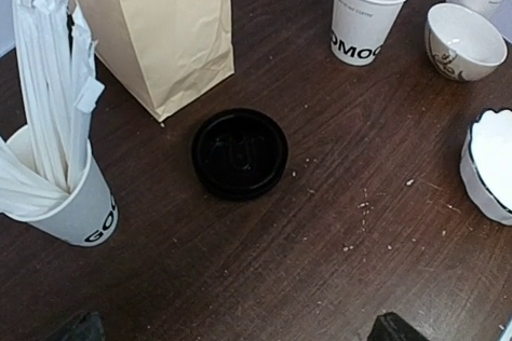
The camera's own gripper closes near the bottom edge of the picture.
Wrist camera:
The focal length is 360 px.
measured depth of the bowl at (510,167) - 13 in.
measured depth of the black lid at (239,146) - 14 in.
measured depth of the lidless white cup at (359,9) - 14 in.
L/R of the lidless white cup at (359,9) w.r.t. gripper - Right.
required lateral move for the bowl at (510,167) - Right.
the lidless white cup at (359,9) up/down from approach axis (gripper frame) - 3 in up.
